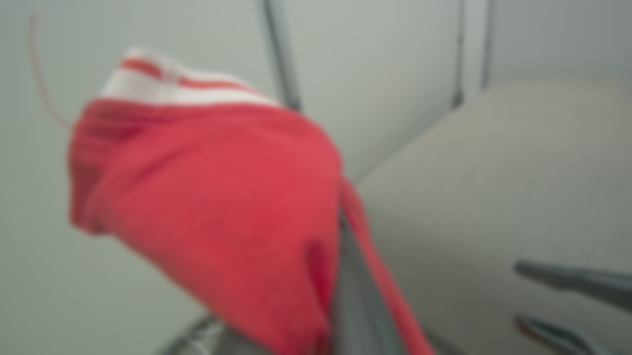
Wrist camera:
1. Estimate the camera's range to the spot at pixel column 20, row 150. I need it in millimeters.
406 millimetres
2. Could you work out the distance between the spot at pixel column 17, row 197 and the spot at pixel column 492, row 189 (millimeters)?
800 millimetres
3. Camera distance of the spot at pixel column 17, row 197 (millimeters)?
416 millimetres
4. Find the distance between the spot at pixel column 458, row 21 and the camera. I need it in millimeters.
1283 millimetres
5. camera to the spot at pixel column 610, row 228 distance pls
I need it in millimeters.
358 millimetres
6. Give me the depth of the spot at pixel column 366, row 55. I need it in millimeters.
907 millimetres
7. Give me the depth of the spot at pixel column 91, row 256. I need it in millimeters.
511 millimetres
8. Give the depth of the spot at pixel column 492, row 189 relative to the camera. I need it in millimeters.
472 millimetres
